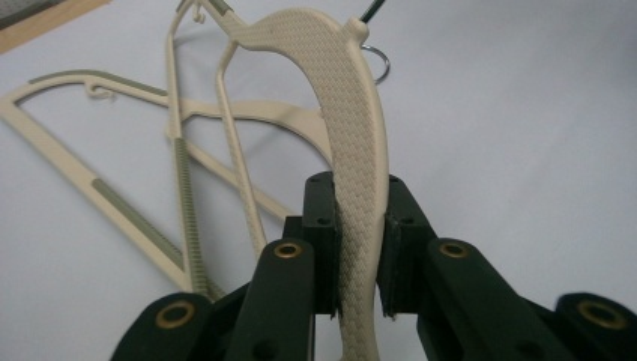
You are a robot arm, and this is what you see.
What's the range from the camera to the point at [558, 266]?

15.6 centimeters

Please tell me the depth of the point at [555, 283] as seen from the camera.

15.3 centimeters

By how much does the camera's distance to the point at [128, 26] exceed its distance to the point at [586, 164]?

10.9 centimeters

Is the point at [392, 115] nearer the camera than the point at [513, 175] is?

no

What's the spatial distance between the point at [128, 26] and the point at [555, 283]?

37.0 centimeters

